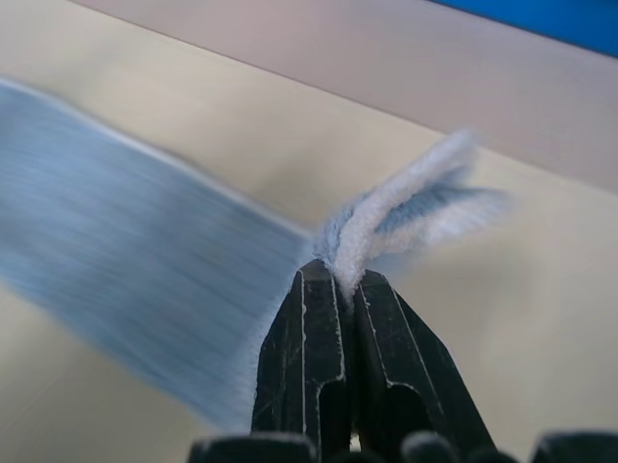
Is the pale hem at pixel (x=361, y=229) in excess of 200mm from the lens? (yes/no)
No
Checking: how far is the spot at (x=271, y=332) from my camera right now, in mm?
73mm
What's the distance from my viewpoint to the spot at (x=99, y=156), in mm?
250mm
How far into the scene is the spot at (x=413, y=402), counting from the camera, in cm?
5.8cm
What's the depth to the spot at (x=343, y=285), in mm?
80mm
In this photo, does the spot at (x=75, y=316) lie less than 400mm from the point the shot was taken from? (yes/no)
Yes
